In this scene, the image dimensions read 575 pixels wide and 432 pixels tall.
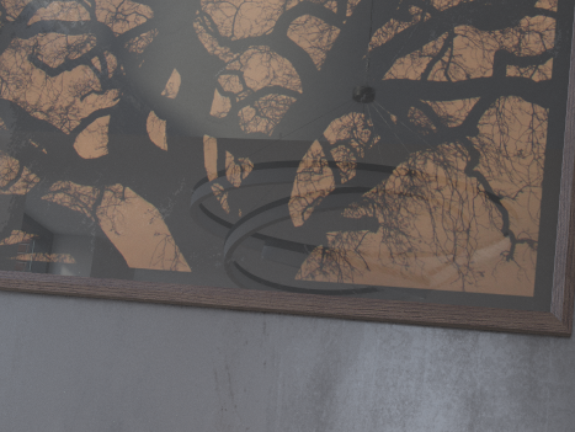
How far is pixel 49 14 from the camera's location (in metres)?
1.71

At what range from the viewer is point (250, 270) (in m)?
1.54

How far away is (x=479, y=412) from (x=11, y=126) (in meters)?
0.81

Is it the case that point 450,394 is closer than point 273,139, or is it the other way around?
point 450,394

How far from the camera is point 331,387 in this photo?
149cm

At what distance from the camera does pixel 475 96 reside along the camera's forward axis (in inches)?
61.0

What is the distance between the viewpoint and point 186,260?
61.3 inches

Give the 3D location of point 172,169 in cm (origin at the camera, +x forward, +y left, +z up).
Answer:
(160, 17, 7)

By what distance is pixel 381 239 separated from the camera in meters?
1.52

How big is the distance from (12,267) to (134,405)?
0.93 ft

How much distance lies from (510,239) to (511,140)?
14cm

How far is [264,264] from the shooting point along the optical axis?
154 cm

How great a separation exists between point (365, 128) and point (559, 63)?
0.88 feet

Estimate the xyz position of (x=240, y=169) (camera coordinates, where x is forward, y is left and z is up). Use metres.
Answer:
(1.58, 0.07, 0.07)

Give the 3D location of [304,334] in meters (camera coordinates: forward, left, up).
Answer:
(1.52, -0.02, -0.16)

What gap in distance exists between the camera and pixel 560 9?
5.13ft

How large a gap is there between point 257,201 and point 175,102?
0.67ft

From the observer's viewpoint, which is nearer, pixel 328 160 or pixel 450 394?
pixel 450 394

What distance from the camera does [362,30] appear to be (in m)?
1.61

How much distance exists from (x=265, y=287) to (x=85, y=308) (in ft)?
0.90
